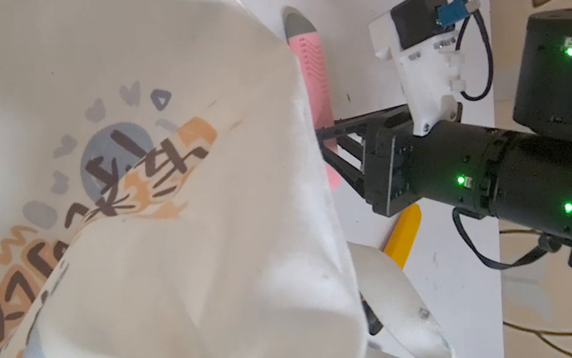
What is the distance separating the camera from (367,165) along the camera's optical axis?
38.0cm

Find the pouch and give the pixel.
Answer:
[161,209]

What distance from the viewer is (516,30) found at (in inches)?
29.73

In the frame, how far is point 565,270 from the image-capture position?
73.1 cm

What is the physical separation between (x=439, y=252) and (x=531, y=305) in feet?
0.874

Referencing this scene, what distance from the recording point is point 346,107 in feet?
1.529

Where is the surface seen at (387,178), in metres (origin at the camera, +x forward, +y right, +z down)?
(0.371, 0.075, 0.000)

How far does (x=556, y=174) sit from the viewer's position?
0.329 m

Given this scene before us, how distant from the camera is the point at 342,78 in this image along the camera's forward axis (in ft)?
1.520

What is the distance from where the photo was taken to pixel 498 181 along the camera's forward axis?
0.348m

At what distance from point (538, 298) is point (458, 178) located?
1.596ft

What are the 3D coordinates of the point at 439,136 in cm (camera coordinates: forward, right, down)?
(36.8, 11.1, -3.1)

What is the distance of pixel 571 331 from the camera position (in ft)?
2.382
